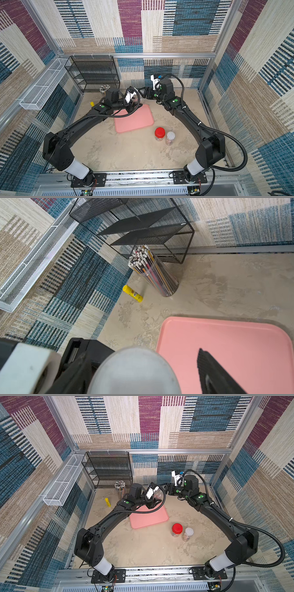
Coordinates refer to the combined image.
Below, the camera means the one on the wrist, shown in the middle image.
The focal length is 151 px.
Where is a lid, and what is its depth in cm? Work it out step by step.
Pixel: (133, 382)
Edges: (91, 379), (177, 379)
Size in pixels = 177 - 91 = 86 px
Physical size ≈ 5.4 cm
Depth = focal length × physical size / size in pixels = 151 × 5.4 / 86 = 9.5 cm
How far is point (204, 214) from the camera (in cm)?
46.5
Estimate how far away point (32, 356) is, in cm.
9.1
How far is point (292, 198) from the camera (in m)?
0.32
